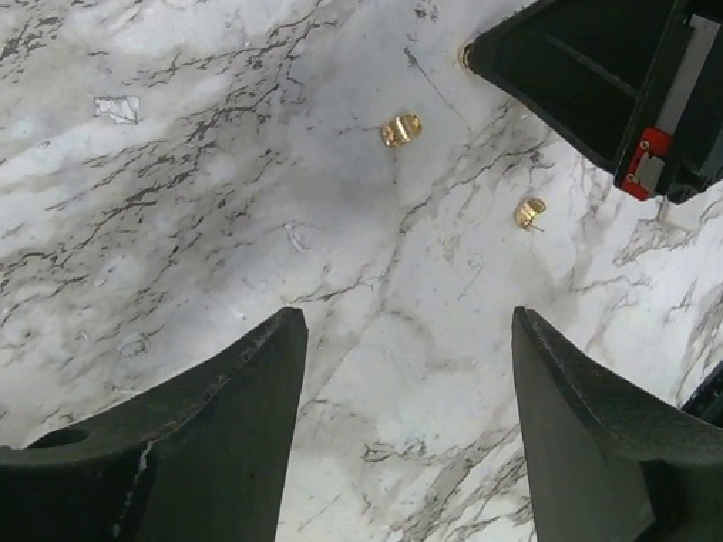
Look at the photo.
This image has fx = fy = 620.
Operator: Horizontal alignment with the marble at (127, 64) requires moving which way, left or right? Reply in plain English.
Robot: Left!
Operator: how much further forward from the fingertips to the gold stud at (403, 128)
Reply in plain English.
Robot: Around 9.3 cm to go.
Operator: How far forward, along the gripper's axis, is the marble at (127, 64) from the tips of the jaws? Reply in plain English.
Robot: That'd be 6.8 cm.
